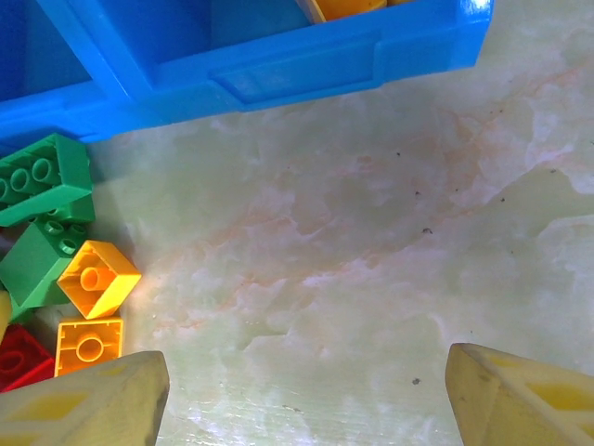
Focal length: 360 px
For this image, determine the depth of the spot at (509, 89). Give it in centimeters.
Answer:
About 17.5 centimeters.
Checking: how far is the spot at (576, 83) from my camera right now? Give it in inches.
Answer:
Roughly 6.6 inches.
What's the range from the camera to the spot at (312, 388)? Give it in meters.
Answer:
The camera is 0.183 meters from the spot at (312, 388).
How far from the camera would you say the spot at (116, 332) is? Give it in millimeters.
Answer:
Estimated at 209 millimeters.
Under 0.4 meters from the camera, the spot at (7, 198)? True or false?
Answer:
True
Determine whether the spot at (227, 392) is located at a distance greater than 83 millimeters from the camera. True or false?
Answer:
True
